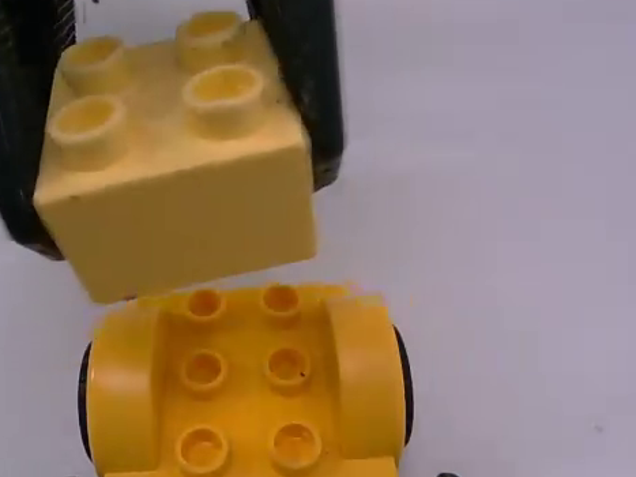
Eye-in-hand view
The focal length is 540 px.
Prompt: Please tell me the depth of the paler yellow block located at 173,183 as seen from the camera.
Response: 0.064 metres

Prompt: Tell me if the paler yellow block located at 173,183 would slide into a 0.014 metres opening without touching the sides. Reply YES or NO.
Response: NO

